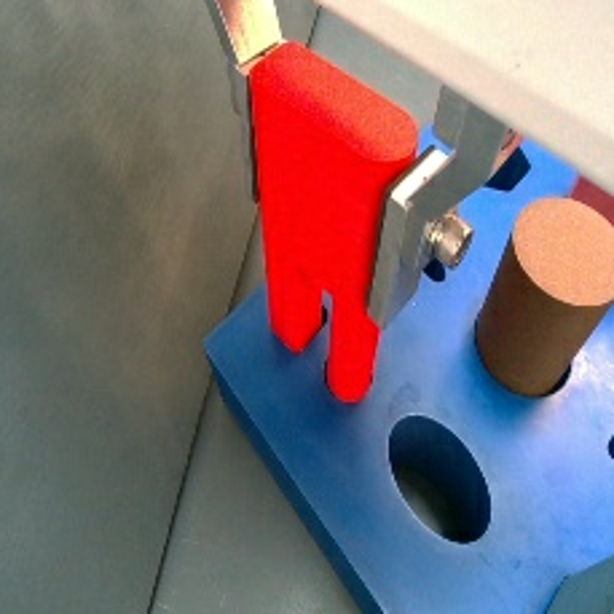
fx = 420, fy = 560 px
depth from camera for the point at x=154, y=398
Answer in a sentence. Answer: Seen from the camera, the point at x=154, y=398 lies at a depth of 21.7 centimeters.
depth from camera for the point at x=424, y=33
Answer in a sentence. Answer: Seen from the camera, the point at x=424, y=33 lies at a depth of 7.2 centimeters.
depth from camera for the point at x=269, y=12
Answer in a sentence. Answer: Seen from the camera, the point at x=269, y=12 lies at a depth of 13.5 centimeters.
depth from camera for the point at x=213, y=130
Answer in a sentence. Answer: Seen from the camera, the point at x=213, y=130 lies at a depth of 28.6 centimeters.
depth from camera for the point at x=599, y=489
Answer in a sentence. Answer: Seen from the camera, the point at x=599, y=489 lies at a depth of 16.6 centimeters.
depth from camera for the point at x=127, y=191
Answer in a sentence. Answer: Seen from the camera, the point at x=127, y=191 lies at a depth of 23.1 centimeters.
